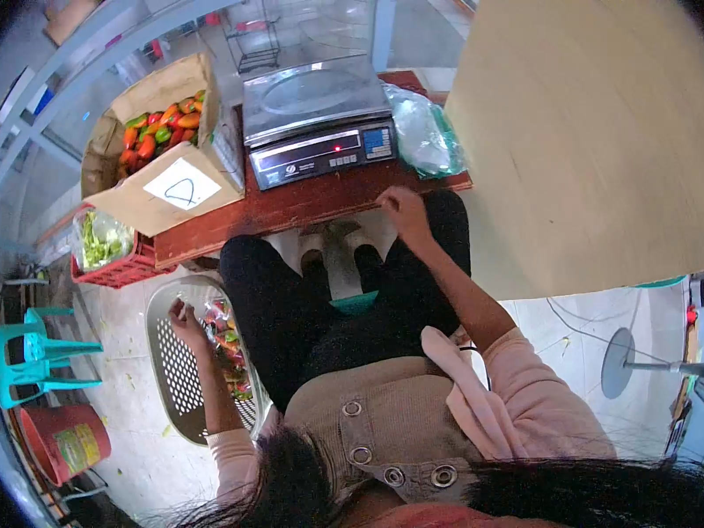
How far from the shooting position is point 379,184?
624 millimetres

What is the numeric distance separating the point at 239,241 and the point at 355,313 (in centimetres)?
31.2

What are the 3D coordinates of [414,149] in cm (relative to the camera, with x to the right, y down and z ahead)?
(15.3, -28.2, 61.2)

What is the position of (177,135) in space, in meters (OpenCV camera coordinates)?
(-0.431, -0.314, 0.508)

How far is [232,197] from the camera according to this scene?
1.933ft

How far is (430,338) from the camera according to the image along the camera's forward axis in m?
0.39

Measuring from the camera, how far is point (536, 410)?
0.18m

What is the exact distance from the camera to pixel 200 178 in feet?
1.52

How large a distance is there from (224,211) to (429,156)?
20.64 inches

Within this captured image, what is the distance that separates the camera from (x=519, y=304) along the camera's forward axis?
100.4 centimetres

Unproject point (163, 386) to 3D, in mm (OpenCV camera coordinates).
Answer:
(-520, 343, 557)

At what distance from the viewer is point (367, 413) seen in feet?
0.80

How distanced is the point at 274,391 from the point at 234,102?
2.158 feet

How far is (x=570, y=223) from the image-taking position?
0.37 metres

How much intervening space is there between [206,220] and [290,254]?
0.40 m

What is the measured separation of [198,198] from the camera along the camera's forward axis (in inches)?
20.25
